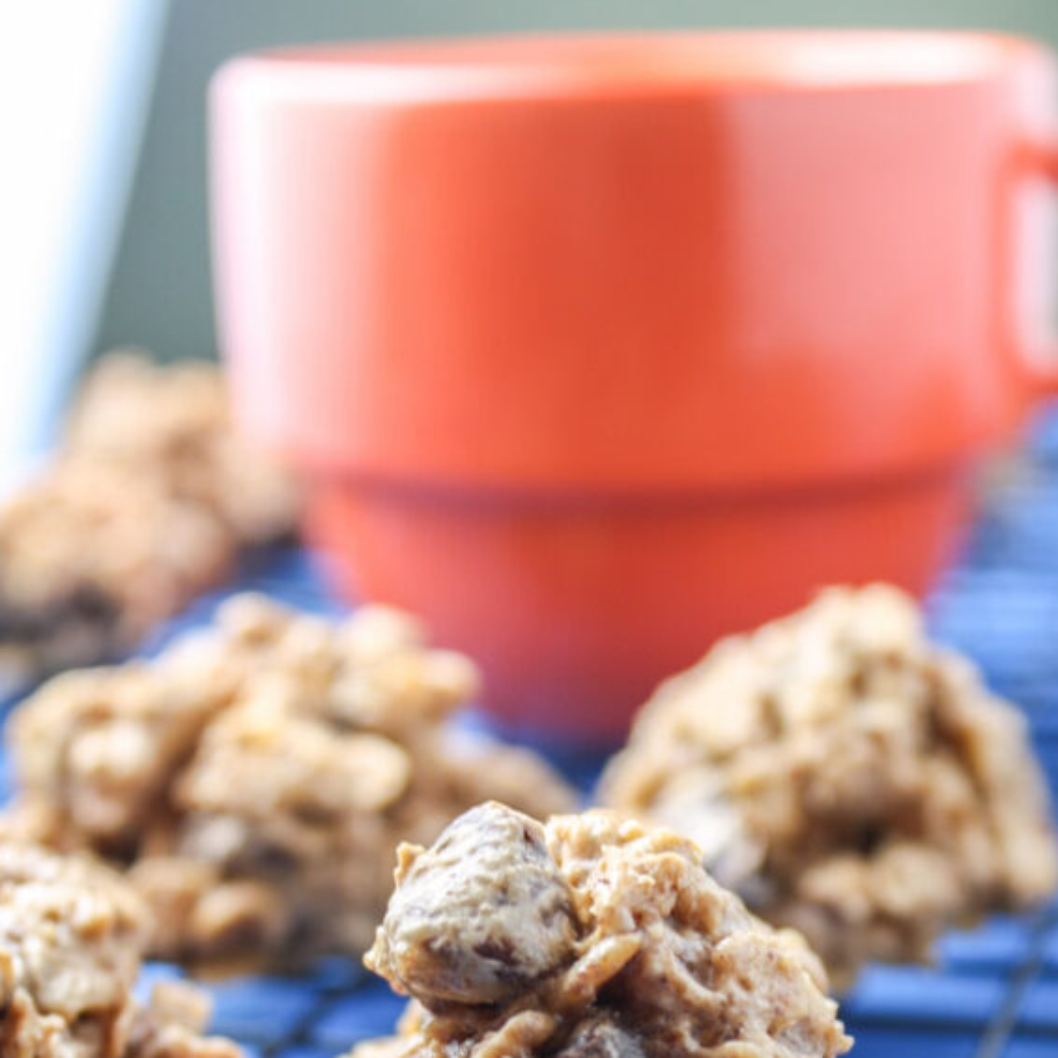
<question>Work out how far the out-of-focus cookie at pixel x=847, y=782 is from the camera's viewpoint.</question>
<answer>30 cm</answer>
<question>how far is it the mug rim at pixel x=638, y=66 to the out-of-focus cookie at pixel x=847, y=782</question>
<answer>13 cm</answer>
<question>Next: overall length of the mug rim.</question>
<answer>9 cm</answer>
